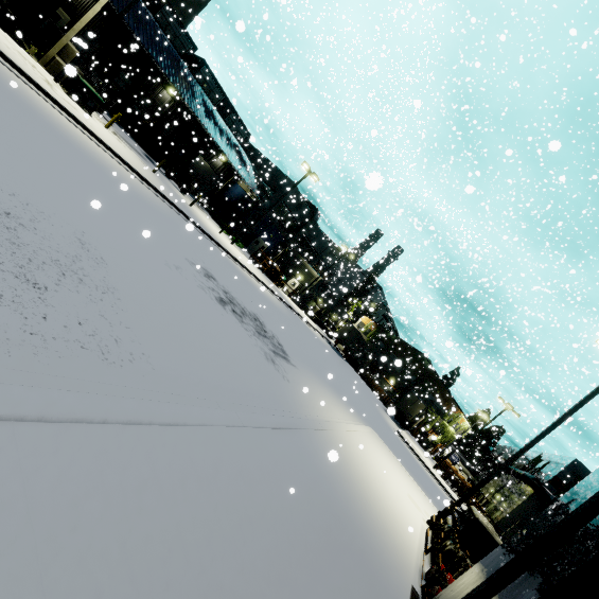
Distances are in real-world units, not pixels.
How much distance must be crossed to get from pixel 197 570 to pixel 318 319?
47.7 meters

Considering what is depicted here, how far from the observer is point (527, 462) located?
44303mm

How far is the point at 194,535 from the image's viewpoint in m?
3.29

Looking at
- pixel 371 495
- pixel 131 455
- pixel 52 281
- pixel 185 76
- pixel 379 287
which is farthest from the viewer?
pixel 379 287

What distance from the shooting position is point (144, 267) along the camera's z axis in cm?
863

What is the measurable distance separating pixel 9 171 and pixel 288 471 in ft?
25.3

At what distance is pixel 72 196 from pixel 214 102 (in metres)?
38.5

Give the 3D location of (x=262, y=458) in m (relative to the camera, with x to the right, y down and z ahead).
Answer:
(-0.63, 2.69, 5.66)

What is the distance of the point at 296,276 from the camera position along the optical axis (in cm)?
4657

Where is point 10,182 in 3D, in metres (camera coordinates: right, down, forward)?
(-5.24, -2.10, 6.06)

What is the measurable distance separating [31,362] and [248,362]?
6.75m

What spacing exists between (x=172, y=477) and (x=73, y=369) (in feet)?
5.73

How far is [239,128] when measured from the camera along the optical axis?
145ft

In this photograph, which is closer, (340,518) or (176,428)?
(176,428)

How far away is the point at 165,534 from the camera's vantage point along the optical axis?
303cm

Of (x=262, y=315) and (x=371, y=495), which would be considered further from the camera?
(x=262, y=315)

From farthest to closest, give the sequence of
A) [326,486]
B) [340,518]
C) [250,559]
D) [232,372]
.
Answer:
1. [232,372]
2. [326,486]
3. [340,518]
4. [250,559]

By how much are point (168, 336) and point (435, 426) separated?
54780 millimetres

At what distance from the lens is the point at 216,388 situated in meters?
6.89

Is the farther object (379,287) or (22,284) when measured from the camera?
(379,287)

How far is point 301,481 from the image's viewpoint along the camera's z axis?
247 inches

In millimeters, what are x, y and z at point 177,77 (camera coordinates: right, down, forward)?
(-10739, -19391, 29885)

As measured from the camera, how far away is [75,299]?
16.7 feet
